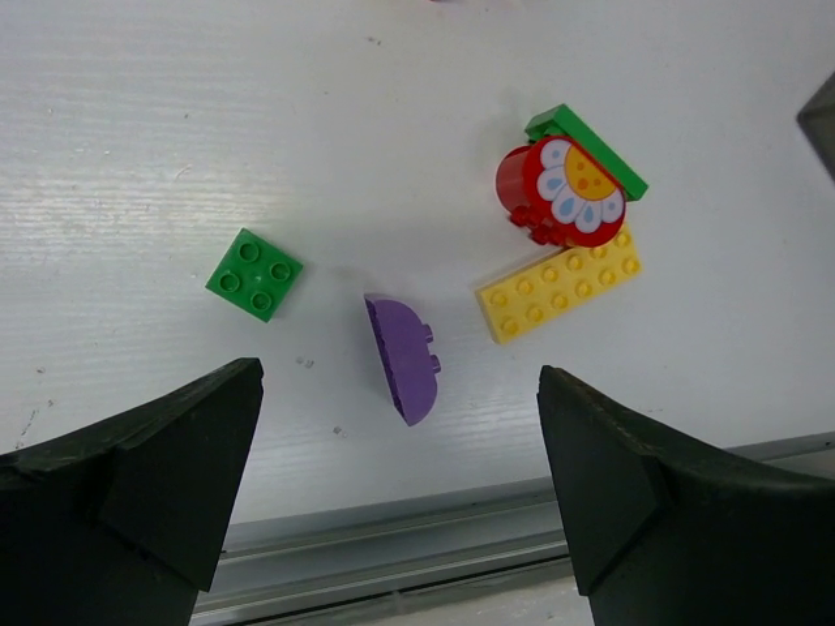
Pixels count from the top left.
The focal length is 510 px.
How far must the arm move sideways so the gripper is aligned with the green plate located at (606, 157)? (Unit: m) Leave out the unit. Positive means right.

0.098

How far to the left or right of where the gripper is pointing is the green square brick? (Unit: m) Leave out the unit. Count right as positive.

-0.067

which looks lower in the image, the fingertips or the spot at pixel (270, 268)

The fingertips.

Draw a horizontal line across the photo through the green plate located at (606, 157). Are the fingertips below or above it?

Below.

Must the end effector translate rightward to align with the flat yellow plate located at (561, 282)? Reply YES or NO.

YES.

